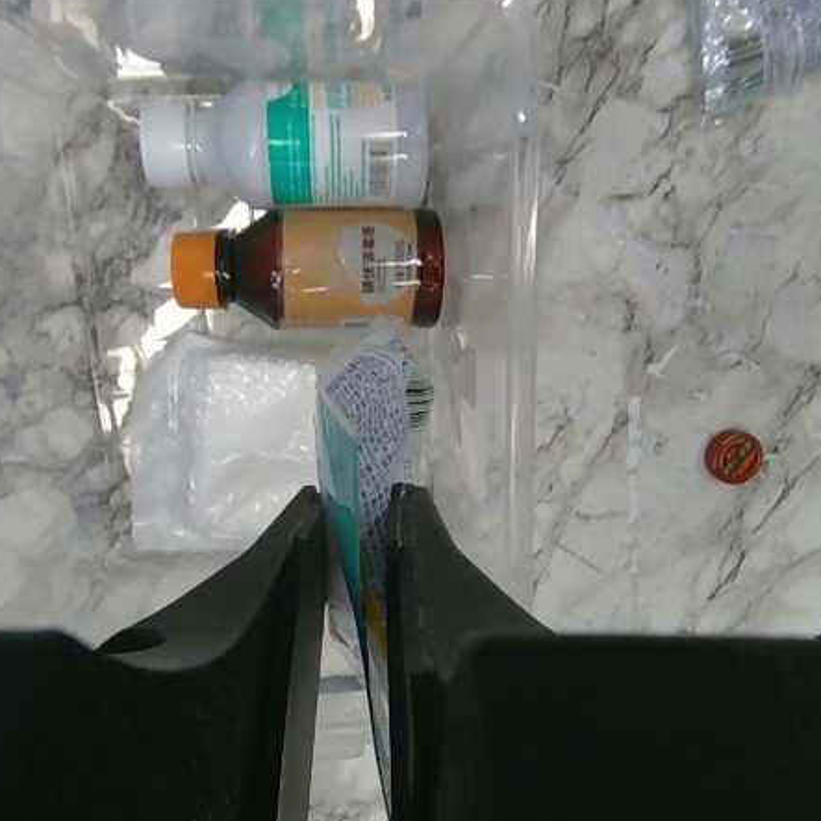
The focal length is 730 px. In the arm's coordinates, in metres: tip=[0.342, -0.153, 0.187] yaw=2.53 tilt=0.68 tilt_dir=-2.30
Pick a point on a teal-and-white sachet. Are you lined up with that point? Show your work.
Teal-and-white sachet: pixel (375, 404)
Going straight down, the gripper lands at: (360, 504)
Gap right in the picture ≈ 0.001 m
Gap up in the picture ≈ 0.024 m
Picture right, in the arm's axes = (cos(yaw), sin(yaw)) = (cos(2.53), sin(2.53)) = (-0.819, 0.574)
Picture up, in the arm's axes = (-sin(yaw), cos(yaw)) = (-0.574, -0.819)
Move = gap right · picture right + gap up · picture up = 0.001 · (-0.819, 0.574) + 0.024 · (-0.574, -0.819) = (-0.015, -0.019) m
New position = tip + move = (0.342, -0.153) + (-0.015, -0.019) = (0.327, -0.172) m
Distance to move = √((-0.015)² + (-0.019)²) = 0.024 m
Lined up (within 0.02 m)? 0.024 ≥ 0.02, so no
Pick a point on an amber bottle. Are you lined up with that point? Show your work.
Amber bottle: pixel (330, 267)
Going straight down, the gripper lands at: (360, 504)
Gap right in the picture ≈ -0.002 m
Gap up in the picture ≈ 0.047 m
Picture right, in the arm's axes = (cos(yaw), sin(yaw)) = (cos(2.53), sin(2.53)) = (-0.819, 0.574)
Picture up, in the arm's axes = (-sin(yaw), cos(yaw)) = (-0.574, -0.819)
Move = gap right · picture right + gap up · picture up = -0.002 · (-0.819, 0.574) + 0.047 · (-0.574, -0.819) = (-0.025, -0.040) m
New position = tip + move = (0.342, -0.153) + (-0.025, -0.040) = (0.317, -0.193) m
Distance to move = √((-0.025)² + (-0.040)²) = 0.047 m
Lined up (within 0.02 m)? 0.047 ≥ 0.02, so no
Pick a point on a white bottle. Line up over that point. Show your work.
White bottle: pixel (297, 141)
Going straight down, the gripper lands at: (360, 504)
Gap right in the picture ≈ -0.014 m
Gap up in the picture ≈ 0.089 m
Picture right, in the arm's axes = (cos(yaw), sin(yaw)) = (cos(2.53), sin(2.53)) = (-0.819, 0.574)
Picture up, in the arm's axes = (-sin(yaw), cos(yaw)) = (-0.574, -0.819)
Move = gap right · picture right + gap up · picture up = -0.014 · (-0.819, 0.574) + 0.089 · (-0.574, -0.819) = (-0.040, -0.081) m
New position = tip + move = (0.342, -0.153) + (-0.040, -0.081) = (0.302, -0.234) m
Distance to move = √((-0.040)² + (-0.081)²) = 0.090 m
Lined up before the move (within 0.02 m)? 0.090 ≥ 0.02, so no
